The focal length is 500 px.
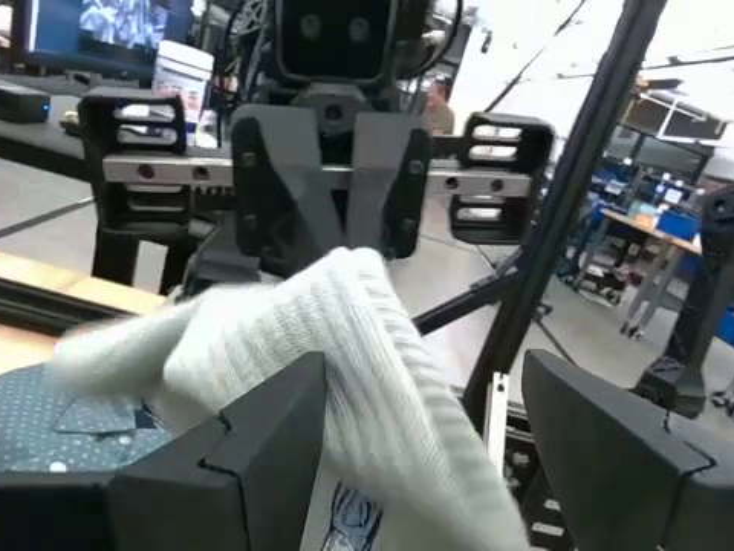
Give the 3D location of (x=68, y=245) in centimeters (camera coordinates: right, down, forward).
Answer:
(-166.0, -16.5, 276.2)

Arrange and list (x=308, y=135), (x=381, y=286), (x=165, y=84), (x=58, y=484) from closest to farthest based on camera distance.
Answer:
1. (x=58, y=484)
2. (x=381, y=286)
3. (x=308, y=135)
4. (x=165, y=84)

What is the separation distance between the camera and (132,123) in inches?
7.47

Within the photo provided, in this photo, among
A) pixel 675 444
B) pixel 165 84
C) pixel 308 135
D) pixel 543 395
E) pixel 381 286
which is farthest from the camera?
pixel 165 84

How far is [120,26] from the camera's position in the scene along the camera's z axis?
1016mm

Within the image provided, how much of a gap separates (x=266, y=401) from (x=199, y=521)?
0.03 m

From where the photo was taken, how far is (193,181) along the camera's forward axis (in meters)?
0.19

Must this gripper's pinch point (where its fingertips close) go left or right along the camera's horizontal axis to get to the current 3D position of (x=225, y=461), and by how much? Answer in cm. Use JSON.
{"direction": "left", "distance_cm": 2.9}

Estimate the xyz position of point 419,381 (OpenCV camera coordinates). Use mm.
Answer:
(11, 22, 104)

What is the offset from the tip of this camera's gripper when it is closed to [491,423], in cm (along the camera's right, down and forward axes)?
(14.5, 16.6, 50.9)

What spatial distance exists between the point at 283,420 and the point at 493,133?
171 mm

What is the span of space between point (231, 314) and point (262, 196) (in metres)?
0.07

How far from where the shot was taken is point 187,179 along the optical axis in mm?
191

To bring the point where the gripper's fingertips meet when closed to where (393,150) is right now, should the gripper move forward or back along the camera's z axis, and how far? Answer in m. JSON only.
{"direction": "forward", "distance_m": 0.067}

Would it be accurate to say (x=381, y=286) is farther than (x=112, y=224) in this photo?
No

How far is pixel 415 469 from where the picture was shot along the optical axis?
3.95 inches

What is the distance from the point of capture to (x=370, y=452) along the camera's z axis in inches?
4.08

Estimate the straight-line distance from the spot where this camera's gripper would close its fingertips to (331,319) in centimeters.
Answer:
2.3

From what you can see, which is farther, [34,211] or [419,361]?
[34,211]

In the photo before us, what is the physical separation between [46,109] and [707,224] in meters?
1.16

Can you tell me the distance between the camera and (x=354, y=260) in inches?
4.70

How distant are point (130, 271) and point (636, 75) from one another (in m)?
0.90

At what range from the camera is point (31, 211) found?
3.02m

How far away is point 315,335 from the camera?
111 millimetres

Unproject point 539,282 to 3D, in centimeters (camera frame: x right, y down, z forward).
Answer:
(21.0, 0.8, 60.1)

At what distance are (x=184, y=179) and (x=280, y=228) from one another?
0.138 ft
